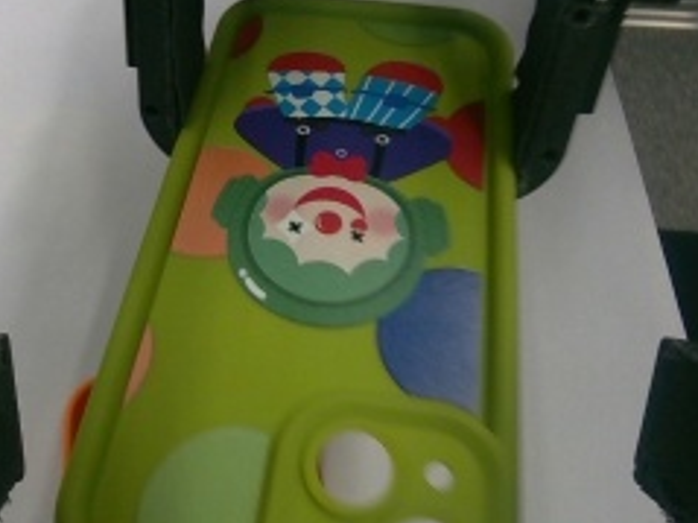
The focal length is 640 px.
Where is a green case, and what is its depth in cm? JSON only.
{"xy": [287, 509], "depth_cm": 8.7}
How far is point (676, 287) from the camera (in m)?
0.30
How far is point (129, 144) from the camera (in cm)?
25.4
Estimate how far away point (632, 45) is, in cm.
115.4
